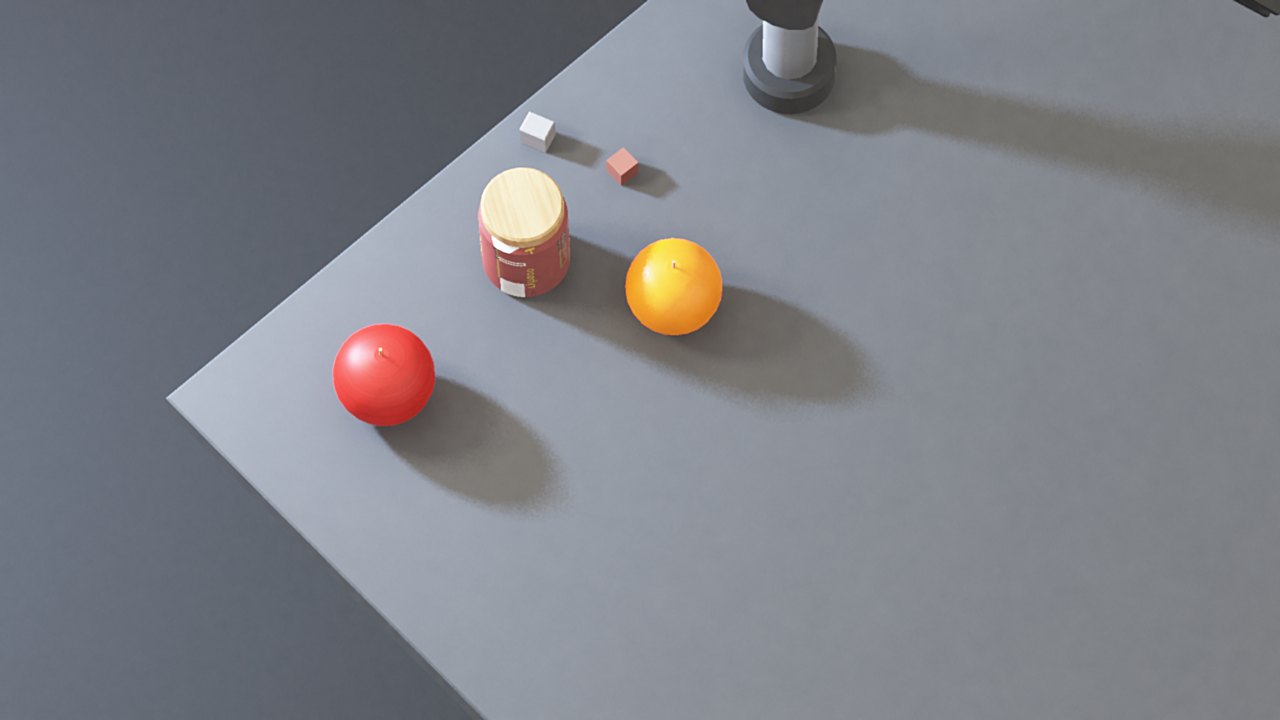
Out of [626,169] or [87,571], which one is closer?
[626,169]

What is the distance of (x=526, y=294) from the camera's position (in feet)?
12.922

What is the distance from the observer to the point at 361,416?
152.08 inches

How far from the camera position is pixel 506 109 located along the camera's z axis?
474.1 cm

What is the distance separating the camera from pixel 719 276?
3.902 metres

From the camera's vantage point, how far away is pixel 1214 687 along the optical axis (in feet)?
12.460

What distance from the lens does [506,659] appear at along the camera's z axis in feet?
12.513

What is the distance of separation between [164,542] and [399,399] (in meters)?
0.759

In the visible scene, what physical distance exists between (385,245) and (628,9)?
87.7 centimetres

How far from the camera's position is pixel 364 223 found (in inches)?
184.59

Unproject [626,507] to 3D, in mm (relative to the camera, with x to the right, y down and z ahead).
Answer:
(-11, 118, 3869)

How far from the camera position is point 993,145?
4004mm

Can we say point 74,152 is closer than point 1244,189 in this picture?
No

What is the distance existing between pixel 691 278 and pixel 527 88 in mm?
908

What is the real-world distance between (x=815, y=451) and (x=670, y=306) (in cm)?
16.5

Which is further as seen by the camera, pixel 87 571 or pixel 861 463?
pixel 87 571

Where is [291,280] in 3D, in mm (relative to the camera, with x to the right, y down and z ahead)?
(-335, -77, 4663)
